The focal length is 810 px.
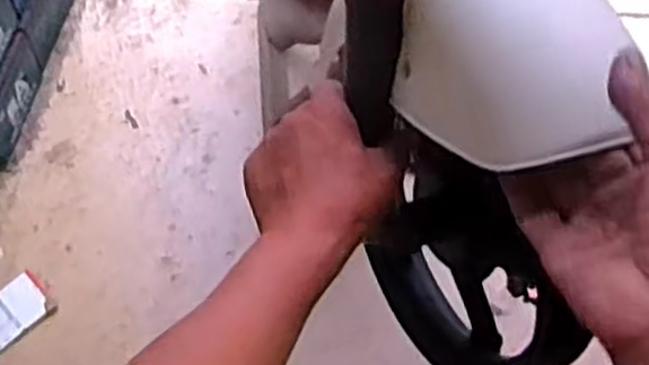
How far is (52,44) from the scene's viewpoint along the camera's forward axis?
114.3 centimetres

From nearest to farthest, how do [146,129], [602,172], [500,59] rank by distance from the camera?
[602,172]
[500,59]
[146,129]

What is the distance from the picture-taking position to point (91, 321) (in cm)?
93.8

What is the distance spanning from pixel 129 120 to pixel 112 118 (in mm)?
23

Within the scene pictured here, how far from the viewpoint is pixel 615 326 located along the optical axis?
0.370 meters

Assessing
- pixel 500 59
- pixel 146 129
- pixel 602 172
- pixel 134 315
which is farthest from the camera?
pixel 146 129

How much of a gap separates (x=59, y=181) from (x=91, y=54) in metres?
0.208

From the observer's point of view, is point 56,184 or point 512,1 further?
point 56,184

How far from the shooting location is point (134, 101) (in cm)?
110.4

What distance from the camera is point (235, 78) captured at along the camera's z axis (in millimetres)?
1143

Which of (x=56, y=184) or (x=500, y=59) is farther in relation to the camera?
(x=56, y=184)

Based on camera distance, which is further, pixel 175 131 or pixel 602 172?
pixel 175 131

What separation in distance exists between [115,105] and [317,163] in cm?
65.3

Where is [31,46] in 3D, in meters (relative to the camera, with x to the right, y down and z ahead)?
(-0.397, -0.184, 1.074)

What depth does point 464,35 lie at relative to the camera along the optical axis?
19.57 inches

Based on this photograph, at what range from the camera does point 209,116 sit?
3.626 feet

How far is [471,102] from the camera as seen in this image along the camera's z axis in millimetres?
485

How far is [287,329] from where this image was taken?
44.7 cm

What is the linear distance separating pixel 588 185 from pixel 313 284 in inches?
6.17

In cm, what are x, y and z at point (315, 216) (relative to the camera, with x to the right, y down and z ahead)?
(-0.6, 2.1, 49.3)

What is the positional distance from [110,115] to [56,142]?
8.0 centimetres

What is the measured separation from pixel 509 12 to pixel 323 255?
7.02 inches

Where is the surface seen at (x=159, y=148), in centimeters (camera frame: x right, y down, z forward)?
(-22.0, -4.5, 106.8)
